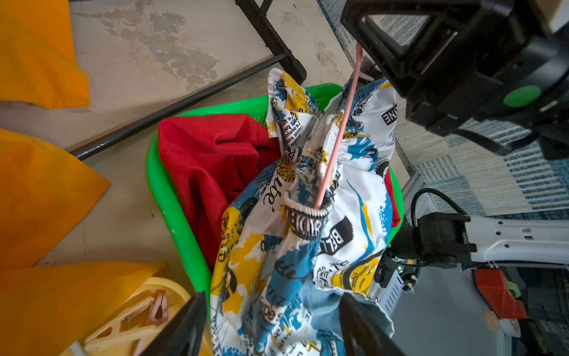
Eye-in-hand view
Camera distance of the surface at (201, 171)? Answer in cm. Answer in a sentence.
The surface at (201, 171) is at a depth of 17.5 centimeters.
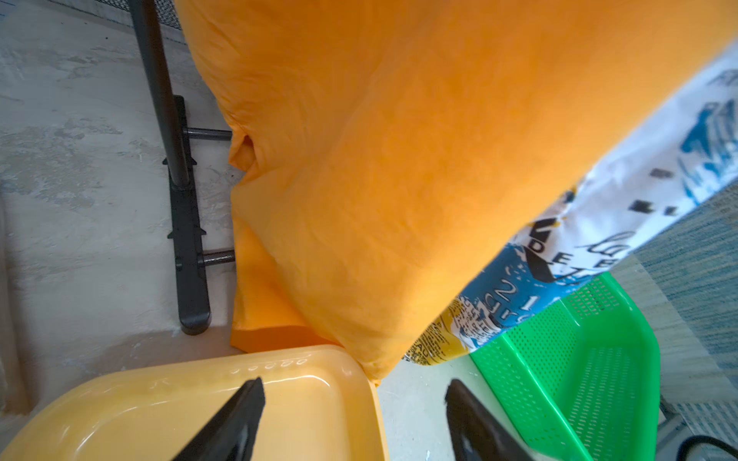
Camera distance of the surface at (151, 150)? Answer in cm. Answer in a sentence.
The surface at (151, 150) is at a depth of 31.0 centimeters.
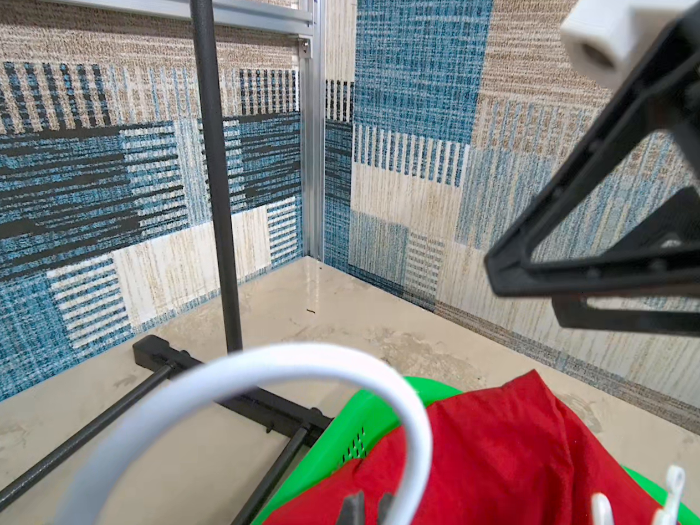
Camera distance of the surface at (9, 406)? Answer in cm. Answer in a sentence.
The surface at (9, 406) is at a depth of 39.6 centimeters.
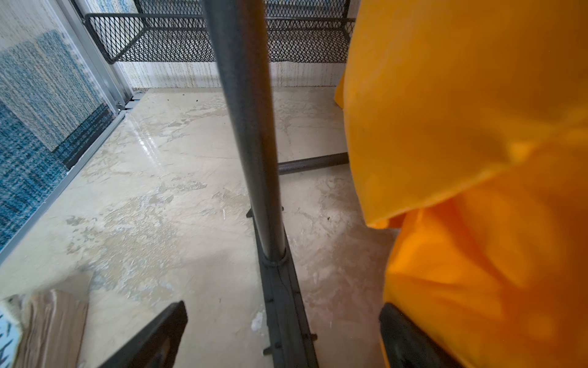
Camera distance of the surface at (85, 280)? Answer in cm. Answer in a sentence.
The surface at (85, 280) is at a depth of 15.8 centimeters.
